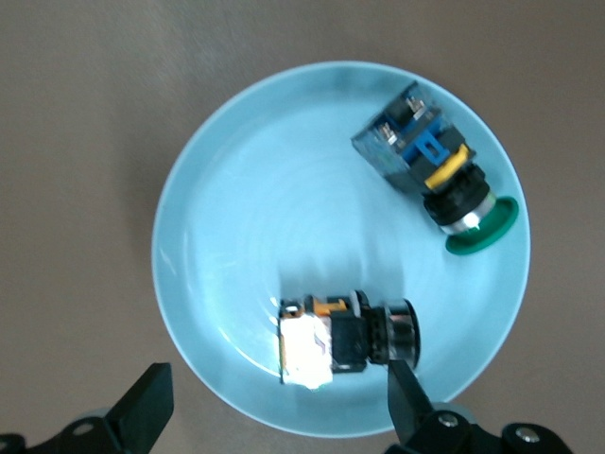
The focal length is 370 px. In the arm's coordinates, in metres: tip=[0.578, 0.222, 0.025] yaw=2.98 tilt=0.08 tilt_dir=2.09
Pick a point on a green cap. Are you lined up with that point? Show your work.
Green cap: pixel (483, 227)
Spot straight below the gripper: (282, 361)
Offset right in the image ≈ 0.094 m
Offset up in the image ≈ 0.061 m
Image right, in the arm's axes = (cos(yaw), sin(yaw)) = (cos(2.98), sin(2.98)) = (-0.987, 0.161)
Image up, in the arm's axes = (-sin(yaw), cos(yaw)) = (-0.161, -0.987)
Move = offset right × image right + offset up × image up = 0.094 × (-0.987, 0.161) + 0.061 × (-0.161, -0.987) = (-0.103, -0.045) m
Target = tip + move = (0.578, 0.222) + (-0.103, -0.045) = (0.475, 0.177) m
Length of the move = √((-0.103)² + (-0.045)²) = 0.112 m
Lined up (within 0.02 m)? 0.112 ≥ 0.02, so no
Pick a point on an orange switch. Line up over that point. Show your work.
Orange switch: pixel (346, 339)
Spot straight below the gripper: (282, 361)
Offset right in the image ≈ 0.030 m
Offset up in the image ≈ 0.011 m
Image right, in the arm's axes = (cos(yaw), sin(yaw)) = (cos(2.98), sin(2.98)) = (-0.987, 0.161)
Image up, in the arm's axes = (-sin(yaw), cos(yaw)) = (-0.161, -0.987)
Move = offset right × image right + offset up × image up = 0.030 × (-0.987, 0.161) + 0.011 × (-0.161, -0.987) = (-0.031, -0.006) m
Target = tip + move = (0.578, 0.222) + (-0.031, -0.006) = (0.547, 0.216) m
Length of the move = √((-0.031)² + (-0.006)²) = 0.032 m
Lined up before the move (within 0.02 m)? 0.032 ≥ 0.02, so no
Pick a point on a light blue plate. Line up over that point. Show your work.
Light blue plate: pixel (216, 190)
Spot straight below the gripper: (282, 361)
Offset right in the image ≈ -0.031 m
Offset up in the image ≈ 0.080 m
Image right, in the arm's axes = (cos(yaw), sin(yaw)) = (cos(2.98), sin(2.98)) = (-0.987, 0.161)
Image up, in the arm's axes = (-sin(yaw), cos(yaw)) = (-0.161, -0.987)
Move = offset right × image right + offset up × image up = -0.031 × (-0.987, 0.161) + 0.080 × (-0.161, -0.987) = (0.018, -0.084) m
Target = tip + move = (0.578, 0.222) + (0.018, -0.084) = (0.596, 0.138) m
Length of the move = √(0.018² + (-0.084)²) = 0.086 m
Lined up before the move (within 0.02 m)? 0.086 ≥ 0.02, so no
